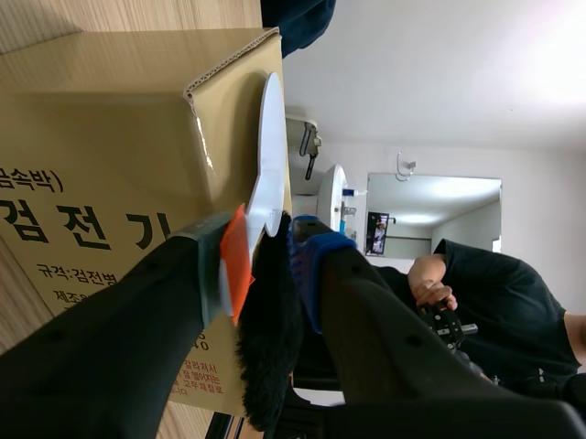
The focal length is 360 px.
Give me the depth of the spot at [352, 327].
About 7.9 cm from the camera.

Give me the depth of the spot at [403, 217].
About 270.0 cm from the camera.

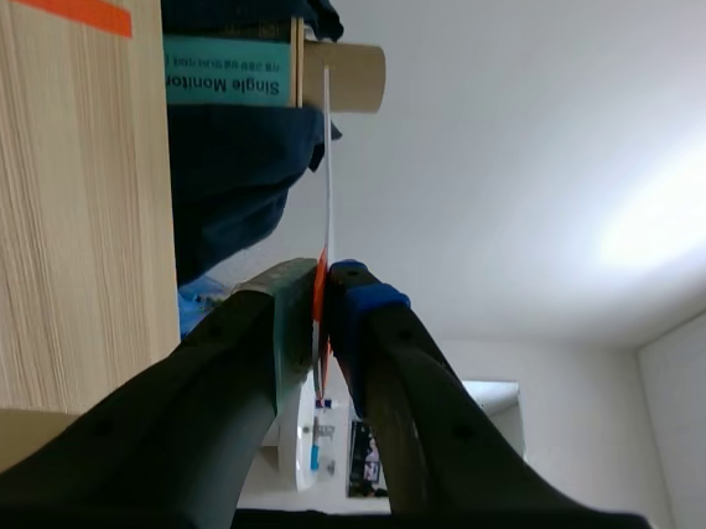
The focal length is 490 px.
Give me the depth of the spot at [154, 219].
About 43.9 cm from the camera.

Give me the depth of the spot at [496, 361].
About 259.4 cm from the camera.

